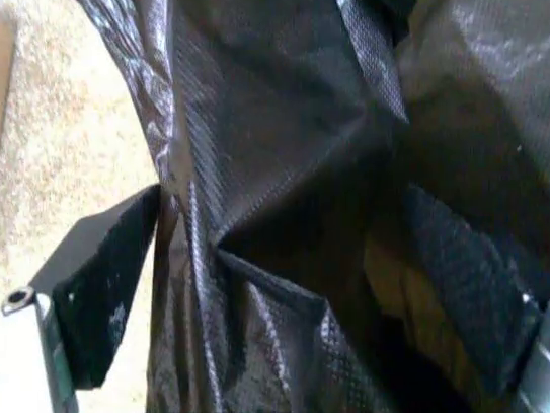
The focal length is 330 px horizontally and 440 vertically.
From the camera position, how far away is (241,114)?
0.115 meters

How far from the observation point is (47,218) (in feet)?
1.029

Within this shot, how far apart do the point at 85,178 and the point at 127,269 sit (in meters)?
0.281

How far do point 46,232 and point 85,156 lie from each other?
0.069 meters

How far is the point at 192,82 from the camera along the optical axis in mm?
112

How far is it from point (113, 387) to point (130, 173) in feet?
0.520

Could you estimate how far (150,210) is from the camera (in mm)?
112

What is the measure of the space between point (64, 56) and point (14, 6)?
2.75 inches

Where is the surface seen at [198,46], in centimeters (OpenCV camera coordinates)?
(-2.8, -4.3, 11.5)

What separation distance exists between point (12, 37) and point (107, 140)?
0.433ft

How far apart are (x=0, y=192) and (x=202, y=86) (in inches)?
12.45

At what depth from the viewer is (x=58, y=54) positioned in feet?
1.140

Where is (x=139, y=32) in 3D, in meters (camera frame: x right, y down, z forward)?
(-0.050, -0.048, 0.117)

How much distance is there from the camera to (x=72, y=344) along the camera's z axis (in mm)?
76

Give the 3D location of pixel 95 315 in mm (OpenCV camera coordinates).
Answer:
(-46, 21, 82)

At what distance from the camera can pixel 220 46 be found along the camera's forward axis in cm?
11.8

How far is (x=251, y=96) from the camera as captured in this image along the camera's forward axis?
0.388 feet

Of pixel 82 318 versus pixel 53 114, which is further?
pixel 53 114

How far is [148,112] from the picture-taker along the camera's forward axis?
0.390 ft
